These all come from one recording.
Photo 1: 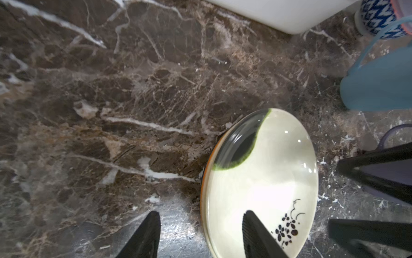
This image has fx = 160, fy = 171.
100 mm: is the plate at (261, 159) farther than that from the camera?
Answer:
Yes.
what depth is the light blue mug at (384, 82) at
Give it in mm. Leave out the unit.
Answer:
227
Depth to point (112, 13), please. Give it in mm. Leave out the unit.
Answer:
143
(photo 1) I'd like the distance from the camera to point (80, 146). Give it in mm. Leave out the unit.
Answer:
123
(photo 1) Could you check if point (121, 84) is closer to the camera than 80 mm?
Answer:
No.
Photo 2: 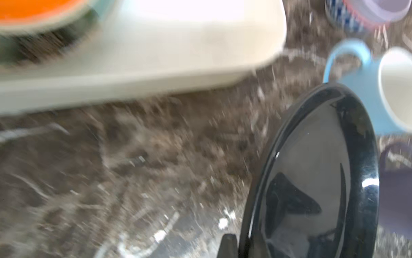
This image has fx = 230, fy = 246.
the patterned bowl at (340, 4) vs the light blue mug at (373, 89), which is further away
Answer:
patterned bowl
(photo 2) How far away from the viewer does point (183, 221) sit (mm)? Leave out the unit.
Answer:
241
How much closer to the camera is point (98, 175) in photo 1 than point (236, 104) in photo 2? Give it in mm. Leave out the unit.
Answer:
145
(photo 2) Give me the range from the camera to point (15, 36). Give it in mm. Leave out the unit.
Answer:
215
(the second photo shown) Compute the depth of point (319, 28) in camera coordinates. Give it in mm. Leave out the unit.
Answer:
323
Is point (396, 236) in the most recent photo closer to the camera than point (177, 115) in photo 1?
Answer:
No.
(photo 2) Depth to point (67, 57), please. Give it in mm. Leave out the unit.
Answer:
231
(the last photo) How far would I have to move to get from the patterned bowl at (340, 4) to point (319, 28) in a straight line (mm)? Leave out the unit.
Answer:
48
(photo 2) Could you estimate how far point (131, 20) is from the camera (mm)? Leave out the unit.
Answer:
250
